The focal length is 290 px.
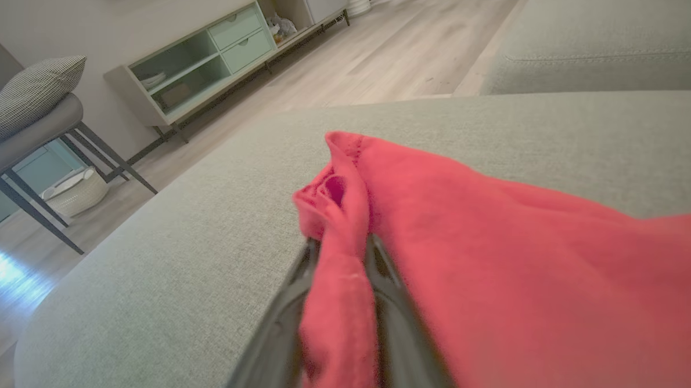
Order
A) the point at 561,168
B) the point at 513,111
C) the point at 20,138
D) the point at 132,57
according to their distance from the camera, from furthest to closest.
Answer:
the point at 132,57
the point at 20,138
the point at 513,111
the point at 561,168

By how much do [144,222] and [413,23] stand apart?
2235 mm

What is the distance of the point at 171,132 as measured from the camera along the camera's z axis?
6.750 ft

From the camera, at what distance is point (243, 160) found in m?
0.364

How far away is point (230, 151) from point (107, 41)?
2.019 m

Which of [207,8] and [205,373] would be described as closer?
[205,373]

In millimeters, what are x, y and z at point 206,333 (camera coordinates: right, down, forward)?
(-88, 89, 171)

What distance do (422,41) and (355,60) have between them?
0.421 m

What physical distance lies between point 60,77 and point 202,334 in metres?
1.478

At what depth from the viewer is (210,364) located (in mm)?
154

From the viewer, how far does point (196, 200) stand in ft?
1.061

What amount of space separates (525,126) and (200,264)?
278 mm

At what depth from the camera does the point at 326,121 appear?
37.4 cm

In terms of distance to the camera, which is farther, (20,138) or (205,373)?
(20,138)

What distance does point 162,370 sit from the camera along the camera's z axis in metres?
0.163

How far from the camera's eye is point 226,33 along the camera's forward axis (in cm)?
190.1

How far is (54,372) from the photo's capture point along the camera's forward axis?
0.668ft

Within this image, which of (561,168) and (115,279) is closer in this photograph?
(561,168)

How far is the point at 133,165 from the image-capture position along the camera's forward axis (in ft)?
6.276

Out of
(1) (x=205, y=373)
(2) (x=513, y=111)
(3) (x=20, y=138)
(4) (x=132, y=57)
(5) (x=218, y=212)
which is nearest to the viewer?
(1) (x=205, y=373)

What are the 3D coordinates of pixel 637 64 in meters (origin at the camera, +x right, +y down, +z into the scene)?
(0.339, -0.152, 0.335)

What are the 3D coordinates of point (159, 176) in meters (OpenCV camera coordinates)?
(-1.035, -0.098, 1.575)

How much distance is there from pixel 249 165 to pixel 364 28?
2.536 m
